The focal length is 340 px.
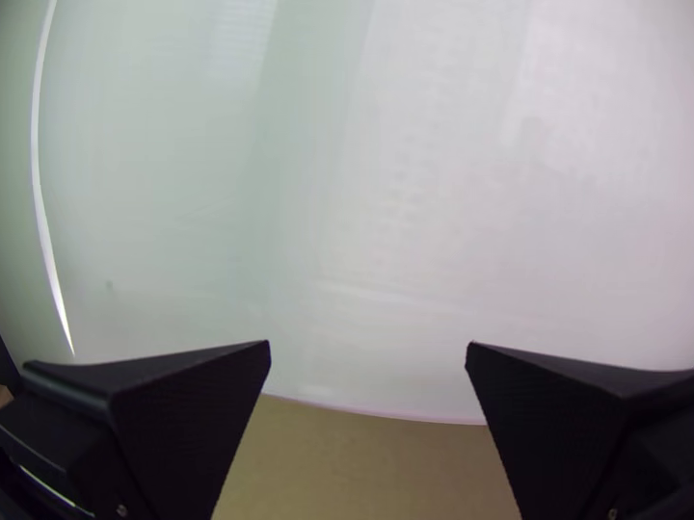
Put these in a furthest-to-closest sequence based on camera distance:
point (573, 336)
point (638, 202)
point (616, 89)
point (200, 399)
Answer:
point (573, 336), point (638, 202), point (616, 89), point (200, 399)

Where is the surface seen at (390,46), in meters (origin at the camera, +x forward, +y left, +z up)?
(0.344, -0.049, 0.262)

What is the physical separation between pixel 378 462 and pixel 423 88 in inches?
22.70

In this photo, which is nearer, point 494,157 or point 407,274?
point 494,157

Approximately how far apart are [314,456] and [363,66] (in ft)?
1.907

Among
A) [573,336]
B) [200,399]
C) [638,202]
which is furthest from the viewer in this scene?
[573,336]

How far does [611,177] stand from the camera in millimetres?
392

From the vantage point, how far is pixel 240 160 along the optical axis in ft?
1.341

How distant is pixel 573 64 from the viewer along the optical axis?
0.327 meters

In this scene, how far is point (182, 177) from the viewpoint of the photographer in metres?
0.418

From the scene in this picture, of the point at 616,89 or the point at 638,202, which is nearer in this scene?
the point at 616,89

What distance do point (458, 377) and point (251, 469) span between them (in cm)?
39.5

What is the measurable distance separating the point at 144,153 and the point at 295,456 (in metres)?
0.526

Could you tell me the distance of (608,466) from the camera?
0.035m

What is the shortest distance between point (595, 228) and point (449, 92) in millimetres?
324

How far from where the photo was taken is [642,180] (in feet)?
1.267

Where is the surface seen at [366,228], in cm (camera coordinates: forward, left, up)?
(44.6, -2.6, 4.2)

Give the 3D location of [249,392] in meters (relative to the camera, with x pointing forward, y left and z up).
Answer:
(0.089, 0.029, -0.039)

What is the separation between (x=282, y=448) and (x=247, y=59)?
58.2 centimetres

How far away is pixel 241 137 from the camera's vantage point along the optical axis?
396 mm

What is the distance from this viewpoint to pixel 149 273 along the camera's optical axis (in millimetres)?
482

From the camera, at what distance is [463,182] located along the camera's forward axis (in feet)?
1.358

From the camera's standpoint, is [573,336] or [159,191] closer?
[159,191]
